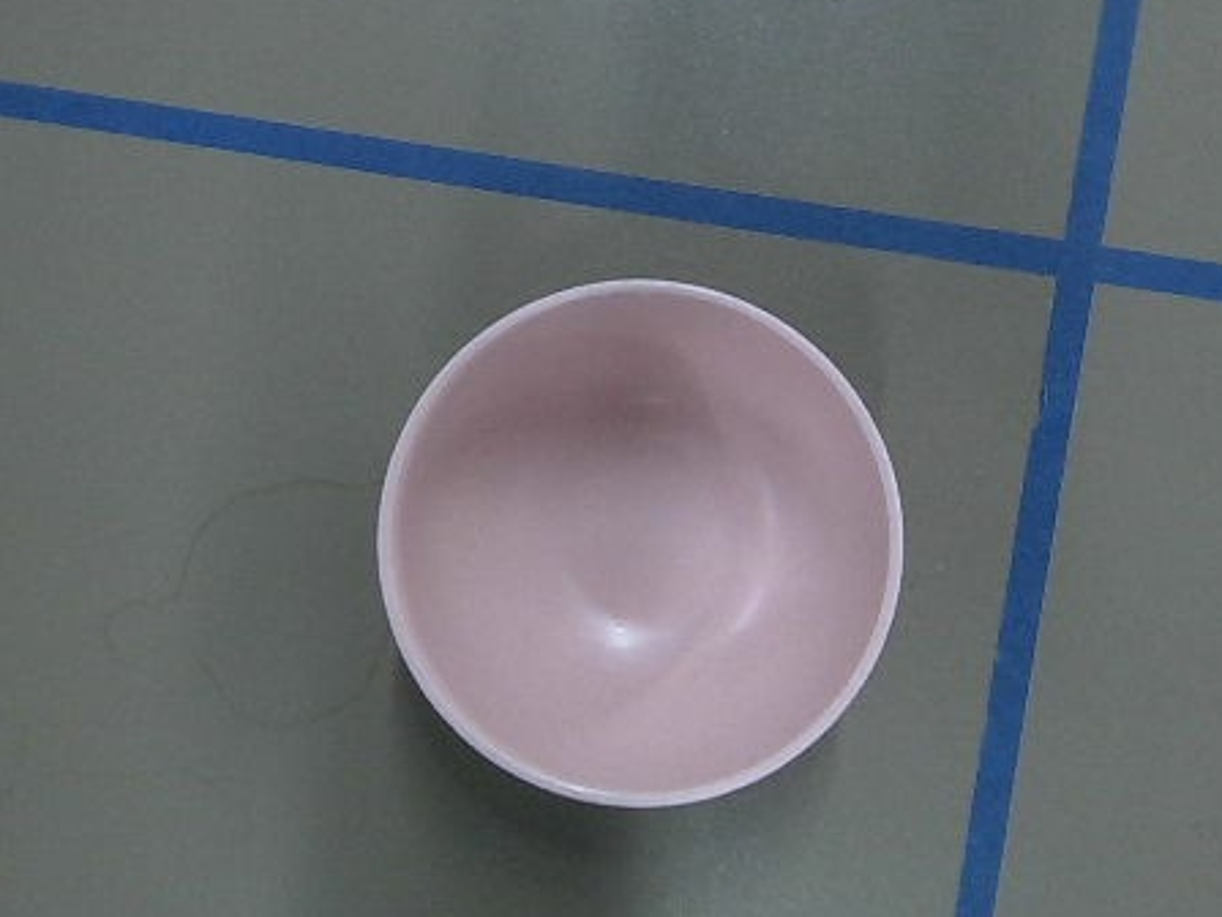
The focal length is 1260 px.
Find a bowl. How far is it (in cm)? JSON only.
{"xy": [639, 541], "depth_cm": 34.8}
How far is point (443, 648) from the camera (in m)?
0.305
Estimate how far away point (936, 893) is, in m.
0.342
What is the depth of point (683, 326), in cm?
30.8
